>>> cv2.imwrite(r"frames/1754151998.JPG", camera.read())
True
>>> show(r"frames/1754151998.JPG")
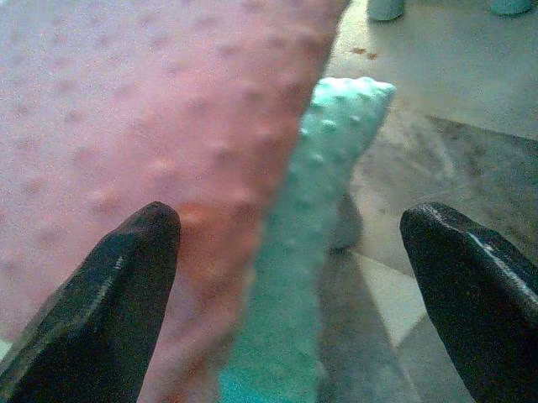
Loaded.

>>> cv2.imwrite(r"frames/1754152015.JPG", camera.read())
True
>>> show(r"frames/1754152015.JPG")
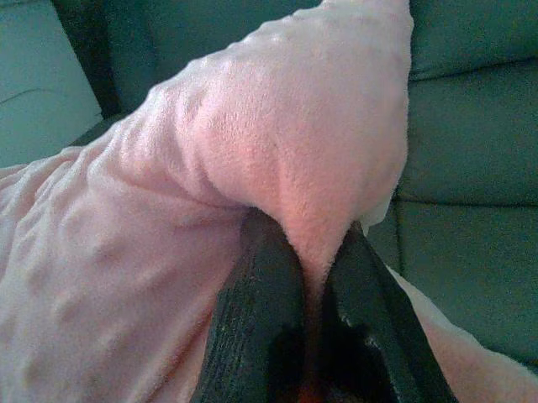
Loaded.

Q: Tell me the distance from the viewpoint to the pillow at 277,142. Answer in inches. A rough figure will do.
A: 3 inches
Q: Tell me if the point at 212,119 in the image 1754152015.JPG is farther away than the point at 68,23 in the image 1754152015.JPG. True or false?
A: False
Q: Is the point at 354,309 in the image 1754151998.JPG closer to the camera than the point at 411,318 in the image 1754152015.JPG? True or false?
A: False
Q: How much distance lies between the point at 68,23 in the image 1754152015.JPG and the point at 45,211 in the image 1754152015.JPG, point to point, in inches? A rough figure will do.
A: 38 inches
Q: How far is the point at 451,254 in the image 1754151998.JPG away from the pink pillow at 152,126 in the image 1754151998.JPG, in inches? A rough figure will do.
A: 4 inches
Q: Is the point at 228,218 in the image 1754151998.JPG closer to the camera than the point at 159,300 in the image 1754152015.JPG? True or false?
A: False
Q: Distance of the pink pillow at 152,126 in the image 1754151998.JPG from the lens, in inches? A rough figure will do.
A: 5 inches
